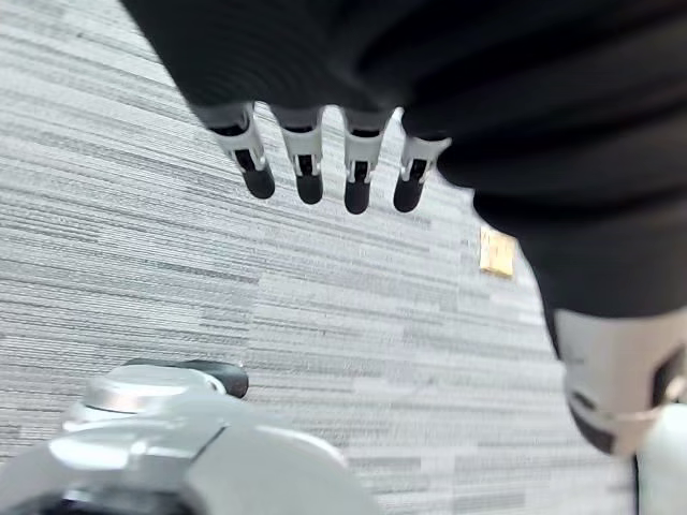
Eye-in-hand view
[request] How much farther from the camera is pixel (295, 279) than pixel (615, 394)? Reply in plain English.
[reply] 51.3 cm farther.
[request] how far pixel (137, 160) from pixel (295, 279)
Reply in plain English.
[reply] Looks like 32.5 cm.
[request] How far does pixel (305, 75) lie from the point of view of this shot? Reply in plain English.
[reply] About 6.6 cm from the camera.
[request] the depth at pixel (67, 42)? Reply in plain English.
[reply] Around 51.7 cm.
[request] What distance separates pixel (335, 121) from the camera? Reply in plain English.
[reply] Looks like 66.0 cm.
